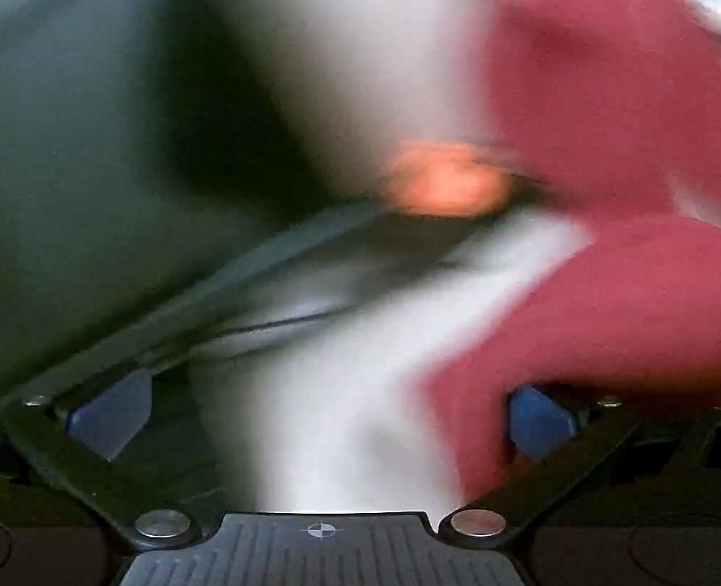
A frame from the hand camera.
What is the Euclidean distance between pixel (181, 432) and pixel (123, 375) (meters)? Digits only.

0.173

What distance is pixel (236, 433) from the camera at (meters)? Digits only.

0.298

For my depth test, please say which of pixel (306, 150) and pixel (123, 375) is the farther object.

pixel (306, 150)

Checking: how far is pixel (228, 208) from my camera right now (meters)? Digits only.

0.265

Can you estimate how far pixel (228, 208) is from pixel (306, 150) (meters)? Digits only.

0.049

